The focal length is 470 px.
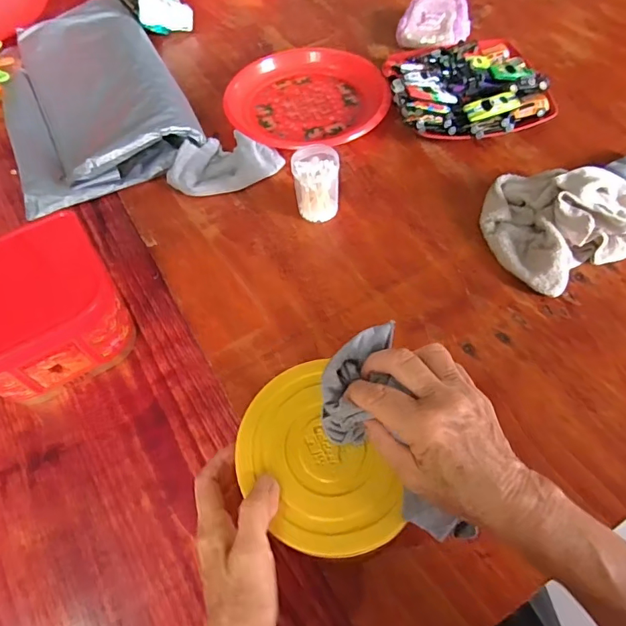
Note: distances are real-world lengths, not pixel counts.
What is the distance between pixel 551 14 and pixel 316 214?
0.58m

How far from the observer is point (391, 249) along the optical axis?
0.54 metres

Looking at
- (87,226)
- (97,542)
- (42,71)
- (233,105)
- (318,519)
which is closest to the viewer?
(318,519)

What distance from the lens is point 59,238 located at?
0.45 metres

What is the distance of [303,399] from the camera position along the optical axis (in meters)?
0.36

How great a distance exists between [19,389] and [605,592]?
476 mm

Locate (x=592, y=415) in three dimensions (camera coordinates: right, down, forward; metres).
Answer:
(0.261, 0.095, 0.442)

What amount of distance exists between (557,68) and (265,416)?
0.70 m

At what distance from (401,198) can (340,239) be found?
107mm

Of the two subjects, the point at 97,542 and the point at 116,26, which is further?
the point at 116,26

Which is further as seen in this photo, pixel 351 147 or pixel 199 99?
pixel 199 99

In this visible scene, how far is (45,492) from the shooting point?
1.415ft

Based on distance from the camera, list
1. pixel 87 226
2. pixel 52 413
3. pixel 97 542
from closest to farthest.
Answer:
1. pixel 97 542
2. pixel 52 413
3. pixel 87 226

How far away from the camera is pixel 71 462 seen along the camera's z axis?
1.463ft

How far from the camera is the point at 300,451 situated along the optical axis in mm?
343

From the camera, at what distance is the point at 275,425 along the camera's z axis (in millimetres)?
353

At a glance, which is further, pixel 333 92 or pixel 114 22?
pixel 114 22

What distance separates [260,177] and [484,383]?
36.8cm

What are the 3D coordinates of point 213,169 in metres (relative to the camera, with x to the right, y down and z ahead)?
(-0.130, -0.187, 0.619)

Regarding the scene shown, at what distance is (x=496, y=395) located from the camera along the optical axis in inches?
18.24

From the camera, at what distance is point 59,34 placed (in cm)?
76.9

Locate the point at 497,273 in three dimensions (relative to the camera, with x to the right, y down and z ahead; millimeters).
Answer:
(204, -44, 523)

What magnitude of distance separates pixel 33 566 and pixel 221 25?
2.730ft
